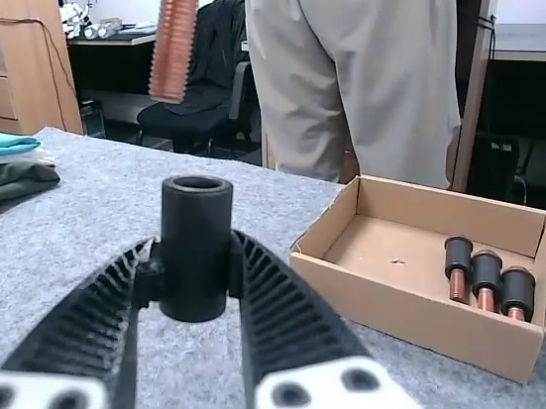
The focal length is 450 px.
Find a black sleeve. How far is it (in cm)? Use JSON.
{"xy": [196, 231], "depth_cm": 11.6}
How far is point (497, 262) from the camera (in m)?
0.312
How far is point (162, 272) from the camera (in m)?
0.118
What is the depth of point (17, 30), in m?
1.855
